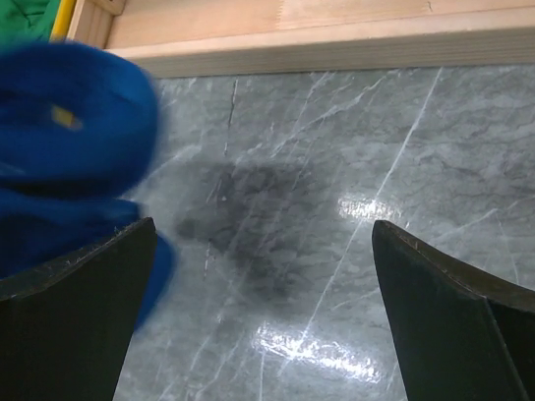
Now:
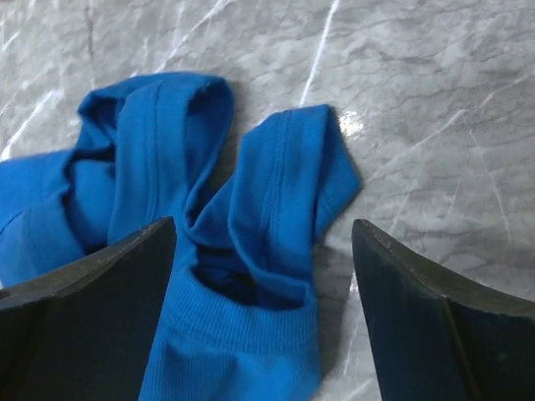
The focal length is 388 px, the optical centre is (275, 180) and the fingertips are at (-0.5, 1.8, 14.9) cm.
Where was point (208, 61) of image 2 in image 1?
[317, 146]
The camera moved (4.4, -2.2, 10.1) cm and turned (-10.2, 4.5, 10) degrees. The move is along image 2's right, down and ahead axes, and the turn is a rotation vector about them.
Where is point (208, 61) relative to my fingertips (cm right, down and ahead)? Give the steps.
Match in image 1: (317, 146)
Lens distortion: small
With the camera's turn undone = (317, 146) rotated by (10.2, -4.5, -10) degrees = (274, 71)
Parallax in x = 274 - 208 = 66 px
Pixels from centre = 274 - 275 = -1 px
Depth = (focal length · move right - pixels from centre · move ahead) / parallax = (388 · 4.4 - (-1) · 10.1) / 66 = (1707.2 - (-10.1)) / 66 = 1717.3 / 66 = 26.0 cm
Right of the camera = (x - centre x) · depth / focal length = (208 - 275) · 26.0 / 388 = -4.5 cm
Down from the camera = (y - centre y) · depth / focal length = (61 - 180) · 26.0 / 388 = -8.0 cm
Offset = (right, down, depth) - fingertips = (-4.5, -8.0, 26.0) - (-0.5, 1.8, 14.9) = (-4.0, -9.8, 11.1) cm
Would the fingertips close on that exact spot? no
